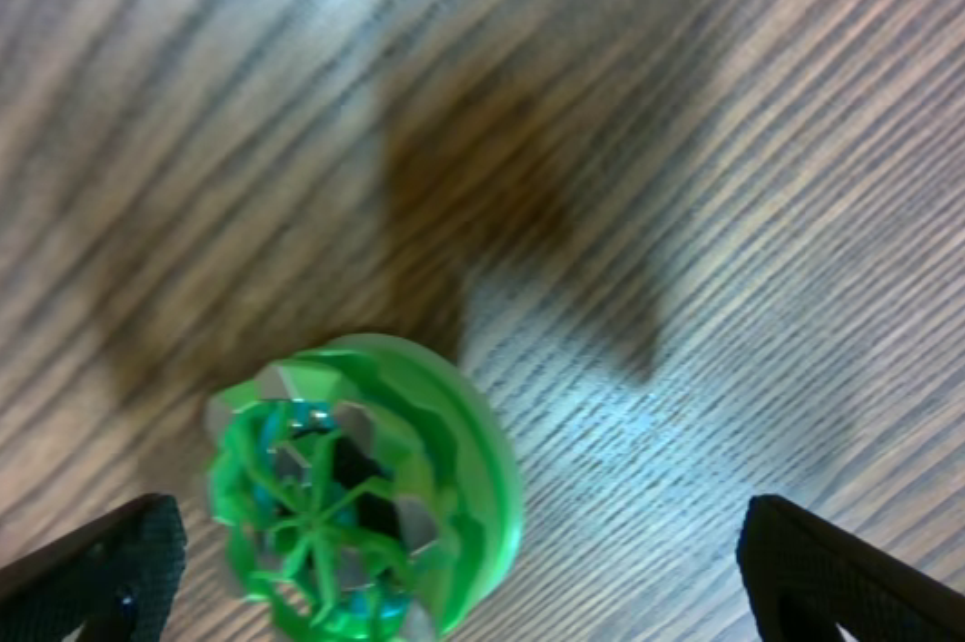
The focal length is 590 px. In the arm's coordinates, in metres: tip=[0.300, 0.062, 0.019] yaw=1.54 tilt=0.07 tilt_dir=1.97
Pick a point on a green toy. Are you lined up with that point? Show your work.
Green toy: at (367, 479)
Going straight down, the gripper lands at: (450, 529)
Gap right in the image ≈ -0.012 m
Gap up in the image ≈ 0.014 m
Image right, in the arm's axes = (cos(yaw), sin(yaw)) = (cos(1.54), sin(1.54)) = (0.031, 1.000)
Image up, in the arm's axes = (-sin(yaw), cos(yaw)) = (-1.000, 0.031)
Move = gap right * image right + gap up * image up = -0.012 * (0.031, 1.000) + 0.014 * (-1.000, 0.031) = (-0.014, -0.012) m
Target = tip + move = (0.300, 0.062) + (-0.014, -0.012) = (0.286, 0.050) m
Length of the move = sqrt((-0.014)^2 + (-0.012)^2) = 0.018 m
Lined up (within 0.02 m)? 0.018 < 0.02, so yes
